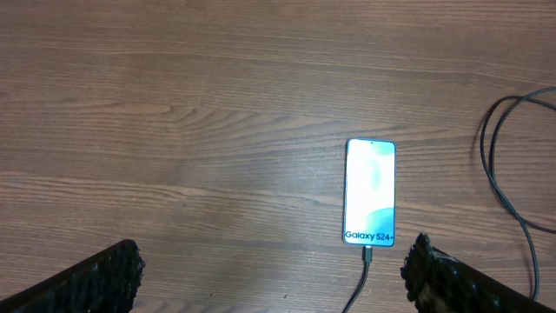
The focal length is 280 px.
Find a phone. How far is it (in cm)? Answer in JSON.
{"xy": [369, 201], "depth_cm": 42.0}
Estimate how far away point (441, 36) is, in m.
0.481
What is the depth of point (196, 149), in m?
0.429
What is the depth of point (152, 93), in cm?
44.1
